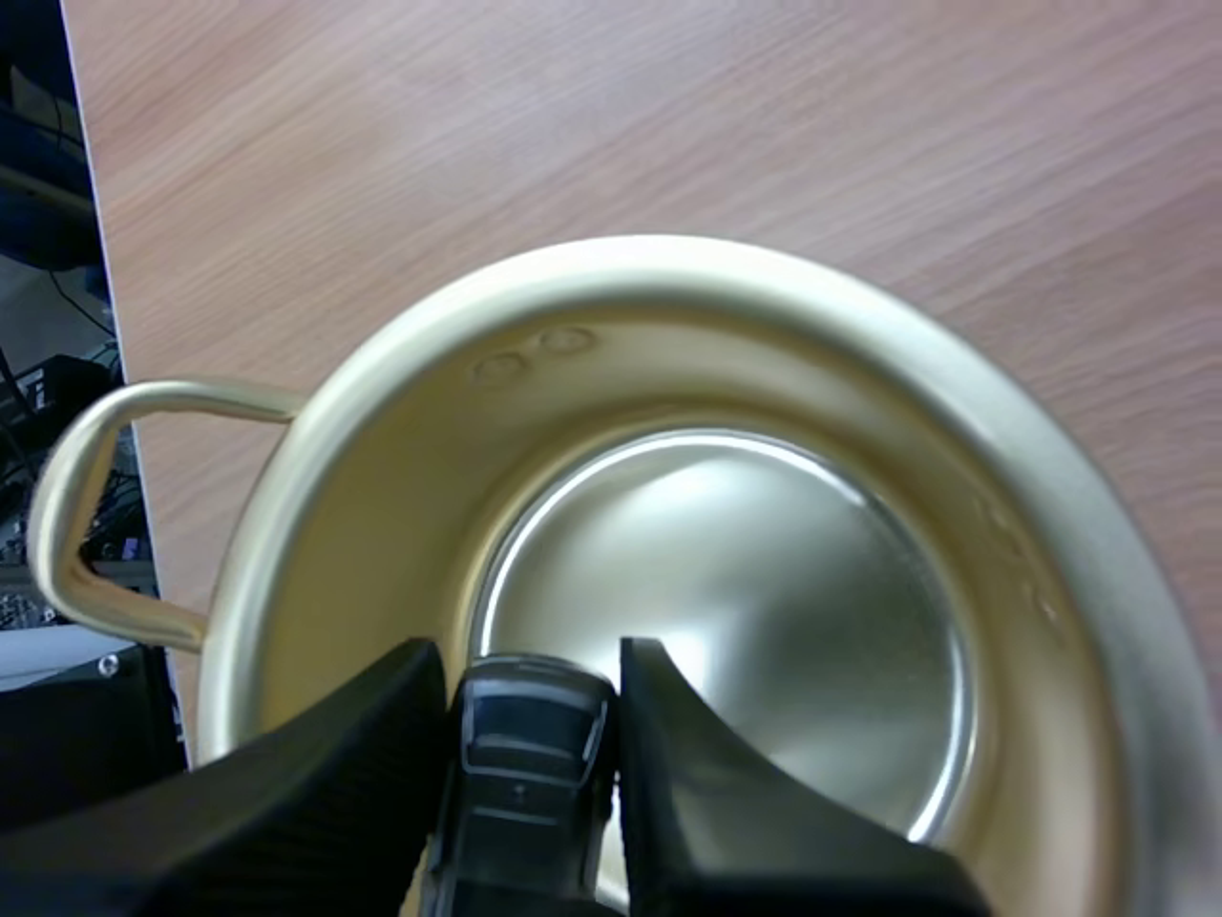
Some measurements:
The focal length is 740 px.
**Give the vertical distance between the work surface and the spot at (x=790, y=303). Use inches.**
Its height is 2.5 inches.

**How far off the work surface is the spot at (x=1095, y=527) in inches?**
It's 2.8 inches up.

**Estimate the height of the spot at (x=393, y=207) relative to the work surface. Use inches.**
It's 0.0 inches up.

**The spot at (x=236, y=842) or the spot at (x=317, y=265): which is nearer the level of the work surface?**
It's the spot at (x=317, y=265).

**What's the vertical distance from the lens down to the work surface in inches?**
The camera is at 6.7 inches.

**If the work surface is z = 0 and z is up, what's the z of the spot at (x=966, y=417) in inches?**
Its height is 2.6 inches.

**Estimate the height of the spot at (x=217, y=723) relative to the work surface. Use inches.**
Its height is 2.5 inches.

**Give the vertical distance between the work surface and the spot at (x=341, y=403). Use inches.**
It's 2.5 inches up.

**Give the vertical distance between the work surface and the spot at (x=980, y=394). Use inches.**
Its height is 2.7 inches.

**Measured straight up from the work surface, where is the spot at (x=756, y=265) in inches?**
Its height is 2.6 inches.

